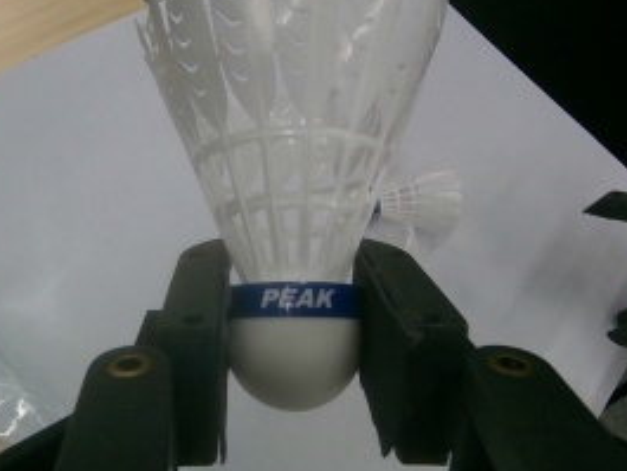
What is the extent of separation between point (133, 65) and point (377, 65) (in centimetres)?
36.9

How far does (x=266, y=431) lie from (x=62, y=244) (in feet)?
0.596

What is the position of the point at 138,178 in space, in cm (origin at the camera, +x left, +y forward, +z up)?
(12.7, 36.0, 4.1)

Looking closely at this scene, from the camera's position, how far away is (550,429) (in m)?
0.062

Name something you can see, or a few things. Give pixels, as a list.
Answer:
- white feathered shuttlecock (292, 190)

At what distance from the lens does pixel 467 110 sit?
0.521 meters

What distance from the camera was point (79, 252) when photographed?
12.74 inches

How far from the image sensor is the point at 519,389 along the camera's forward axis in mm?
68

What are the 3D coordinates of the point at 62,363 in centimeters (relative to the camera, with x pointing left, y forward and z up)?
(15.3, 29.4, -7.8)

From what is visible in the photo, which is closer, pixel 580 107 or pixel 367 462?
pixel 367 462

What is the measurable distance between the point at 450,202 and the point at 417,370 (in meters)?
0.342

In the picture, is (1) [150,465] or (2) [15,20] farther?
(2) [15,20]

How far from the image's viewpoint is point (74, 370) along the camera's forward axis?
29.5 cm

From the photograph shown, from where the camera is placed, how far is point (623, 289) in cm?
50.1

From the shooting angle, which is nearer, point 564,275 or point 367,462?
point 367,462

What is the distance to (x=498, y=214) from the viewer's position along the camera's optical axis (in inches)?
18.93

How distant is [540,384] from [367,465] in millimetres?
307

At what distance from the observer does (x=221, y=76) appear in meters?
0.076
